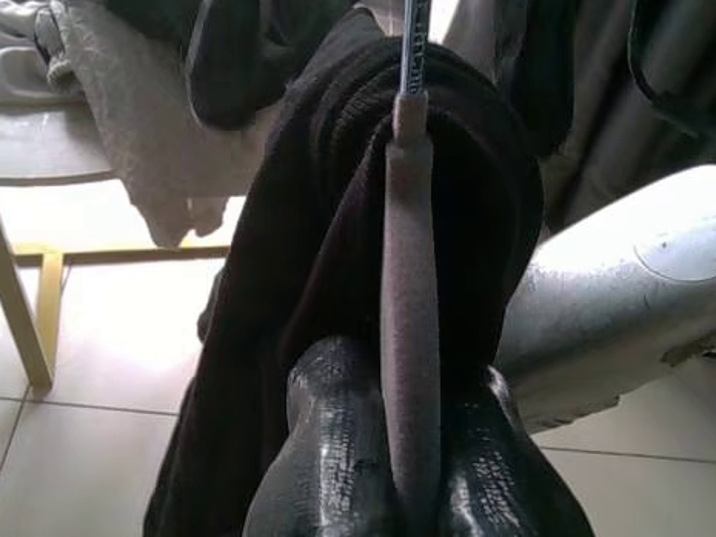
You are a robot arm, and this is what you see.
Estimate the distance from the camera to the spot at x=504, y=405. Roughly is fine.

around 7 cm

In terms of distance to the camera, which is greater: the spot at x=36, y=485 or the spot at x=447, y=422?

the spot at x=36, y=485

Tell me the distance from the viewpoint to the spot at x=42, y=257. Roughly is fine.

around 98 cm

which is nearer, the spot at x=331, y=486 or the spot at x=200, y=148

the spot at x=331, y=486

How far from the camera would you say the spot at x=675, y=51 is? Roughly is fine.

around 95 cm

